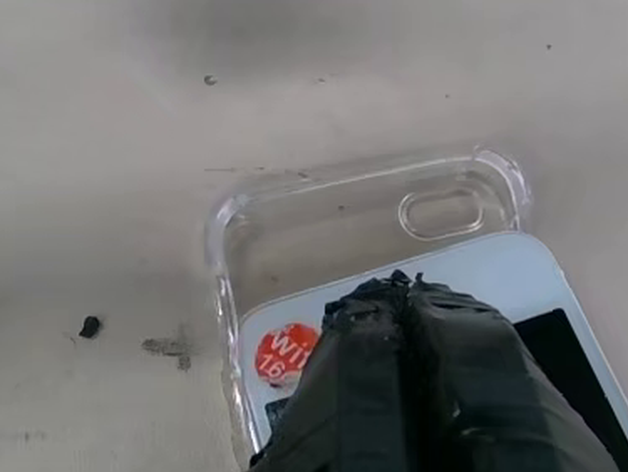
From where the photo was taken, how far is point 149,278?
98mm

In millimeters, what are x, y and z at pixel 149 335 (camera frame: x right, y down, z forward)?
(-23, 14, 95)

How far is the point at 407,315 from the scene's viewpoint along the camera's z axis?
0.084 meters

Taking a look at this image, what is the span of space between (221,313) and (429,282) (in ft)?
0.112

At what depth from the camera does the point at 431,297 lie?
0.090 meters

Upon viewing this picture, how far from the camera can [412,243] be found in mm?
107

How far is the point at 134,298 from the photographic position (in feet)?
0.316

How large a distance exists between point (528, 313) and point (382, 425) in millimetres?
60

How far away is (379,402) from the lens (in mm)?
63

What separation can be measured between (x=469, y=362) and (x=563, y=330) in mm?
52

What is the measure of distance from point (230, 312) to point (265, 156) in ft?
0.086

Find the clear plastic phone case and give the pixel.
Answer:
(355,220)

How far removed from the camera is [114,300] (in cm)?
9.5

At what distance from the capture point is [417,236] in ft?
0.355

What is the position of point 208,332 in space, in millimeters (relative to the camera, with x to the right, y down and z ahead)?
(-15, 14, 96)
